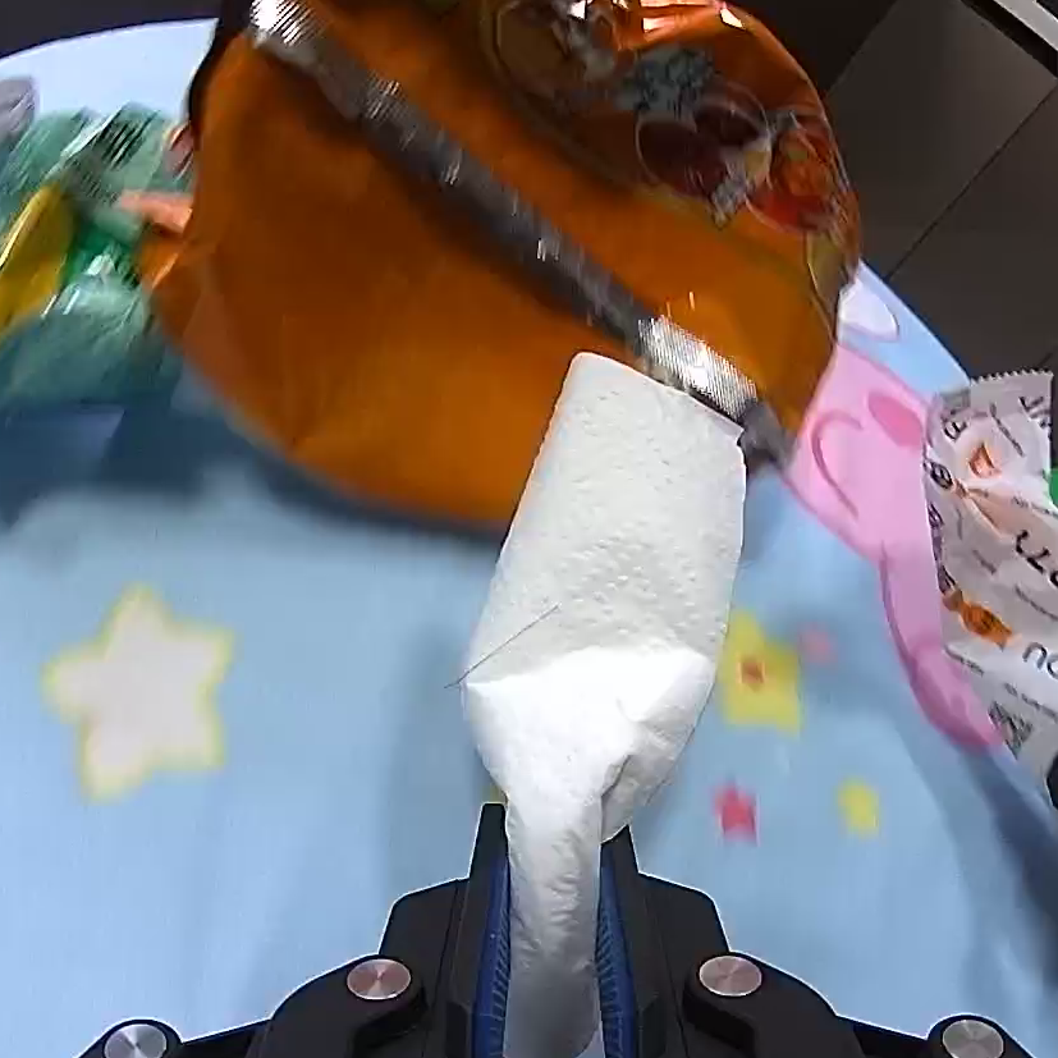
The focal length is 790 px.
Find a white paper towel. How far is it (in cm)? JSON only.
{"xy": [596, 645], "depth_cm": 11.7}
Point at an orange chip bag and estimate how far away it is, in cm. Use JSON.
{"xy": [355, 316], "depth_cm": 13.2}
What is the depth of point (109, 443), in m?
0.148
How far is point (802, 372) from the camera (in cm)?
16.0
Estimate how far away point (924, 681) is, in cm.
20.9
